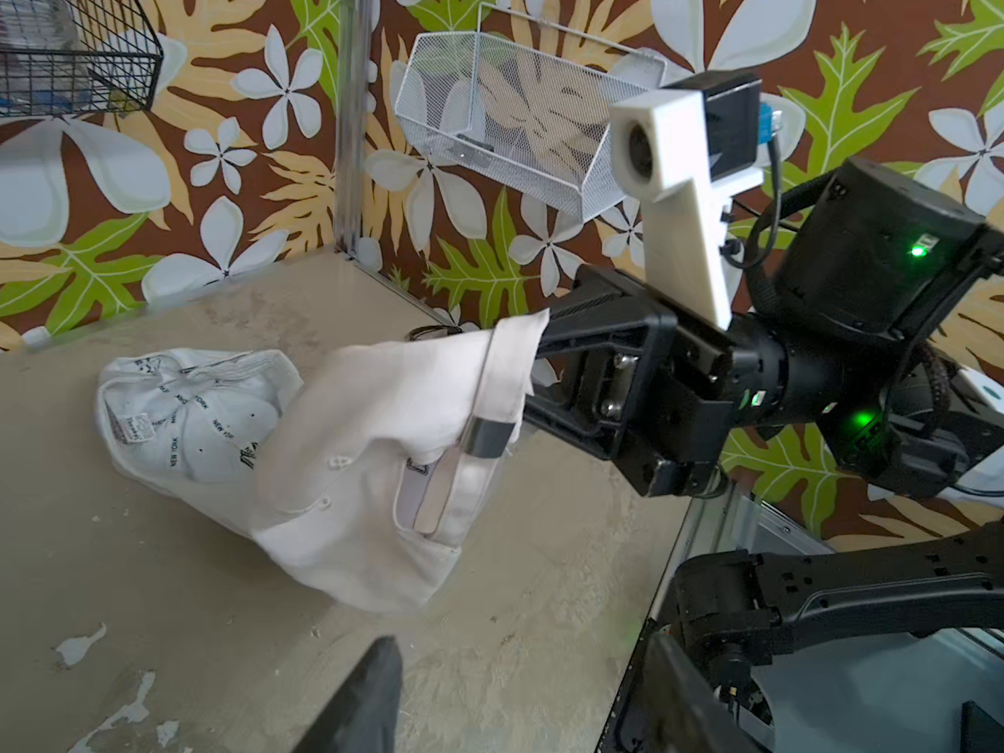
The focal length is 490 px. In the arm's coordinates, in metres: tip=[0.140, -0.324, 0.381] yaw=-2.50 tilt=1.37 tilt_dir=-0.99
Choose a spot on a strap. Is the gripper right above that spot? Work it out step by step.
Strap: pixel (436, 499)
Where the gripper would land: below the picture
Error right in the picture ≈ -0.020 m
Error up in the picture ≈ 0.081 m
Picture right, in the arm's axes = (cos(yaw), sin(yaw)) = (cos(-2.50), sin(-2.50)) = (-0.801, -0.598)
Picture up, in the arm's axes = (-sin(yaw), cos(yaw)) = (0.598, -0.801)
Move = error right * picture right + error up * picture up = -0.020 * (-0.801, -0.598) + 0.081 * (0.598, -0.801) = (0.064, -0.053) m
New position = tip + move = (0.140, -0.324) + (0.064, -0.053) = (0.204, -0.377) m
Length of the move = sqrt(0.064^2 + (-0.053)^2) = 0.083 m
Lined up (within 0.02 m)? 0.083 >= 0.02, so no
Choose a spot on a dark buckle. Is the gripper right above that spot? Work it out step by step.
Dark buckle: pixel (486, 437)
Where the gripper would land: below the picture
Error right in the picture ≈ -0.007 m
Error up in the picture ≈ 0.089 m
Picture right, in the arm's axes = (cos(yaw), sin(yaw)) = (cos(-2.50), sin(-2.50)) = (-0.801, -0.598)
Picture up, in the arm's axes = (-sin(yaw), cos(yaw)) = (0.598, -0.801)
Move = error right * picture right + error up * picture up = -0.007 * (-0.801, -0.598) + 0.089 * (0.598, -0.801) = (0.059, -0.067) m
New position = tip + move = (0.140, -0.324) + (0.059, -0.067) = (0.199, -0.391) m
Length of the move = sqrt(0.059^2 + (-0.067)^2) = 0.089 m
Lined up (within 0.02 m)? 0.089 >= 0.02, so no
